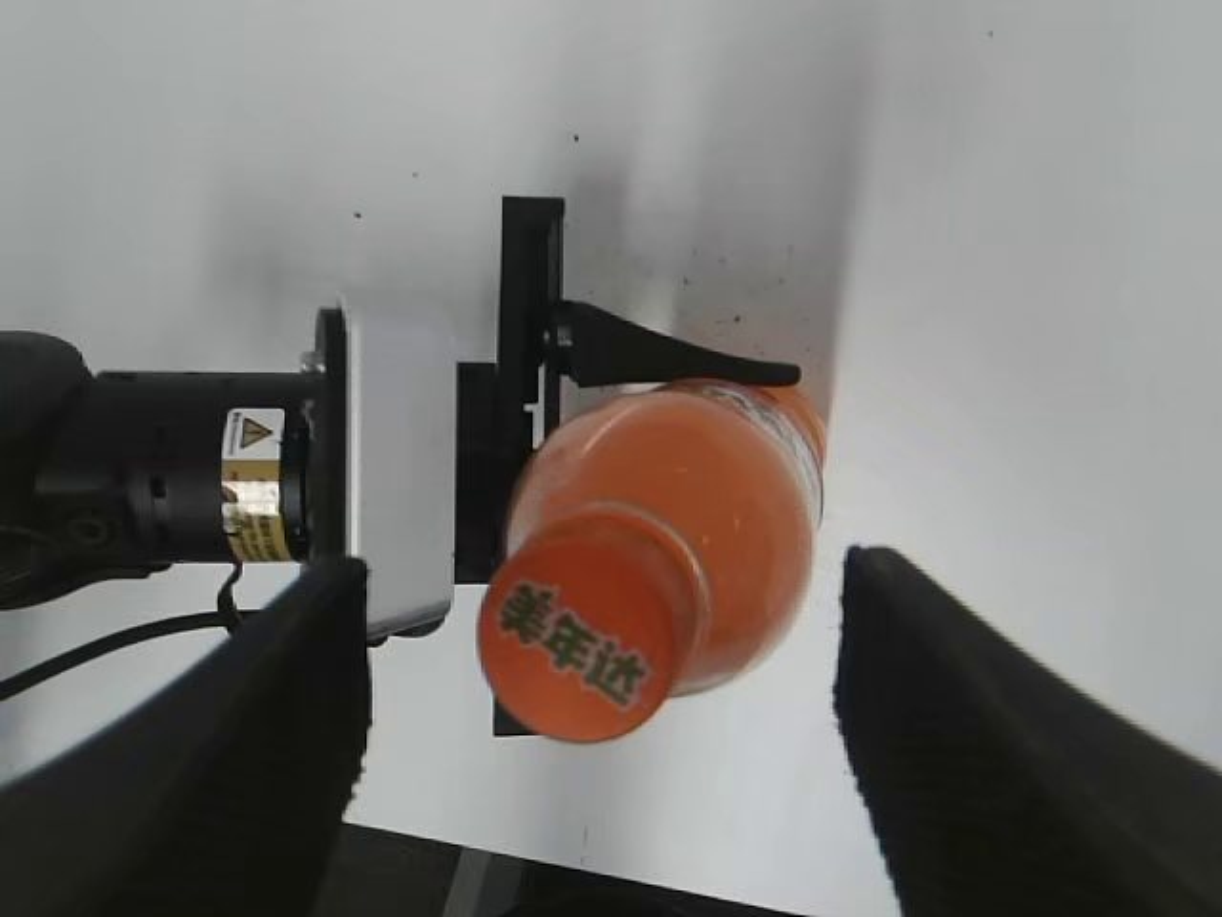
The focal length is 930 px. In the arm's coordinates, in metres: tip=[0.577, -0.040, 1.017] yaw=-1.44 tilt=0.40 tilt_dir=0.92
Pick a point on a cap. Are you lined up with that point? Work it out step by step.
Cap: at (579, 646)
Going straight down, the gripper lands at: (612, 613)
Error right in the image ≈ -0.005 m
Error up in the image ≈ -0.004 m
Image right, in the arm's axes = (cos(yaw), sin(yaw)) = (cos(-1.44), sin(-1.44)) = (0.130, -0.991)
Image up, in the arm's axes = (-sin(yaw), cos(yaw)) = (0.991, 0.130)
Move = error right × image right + error up × image up = -0.005 × (0.130, -0.991) + (-0.004) × (0.991, 0.130) = (-0.005, 0.004) m
New position = tip + move = (0.577, -0.040) + (-0.005, 0.004) = (0.572, -0.036) m
Length of the move = √((-0.005)² + 0.004²) = 0.006 m
Lined up (within 0.02 m)? 0.006 < 0.02, so yes
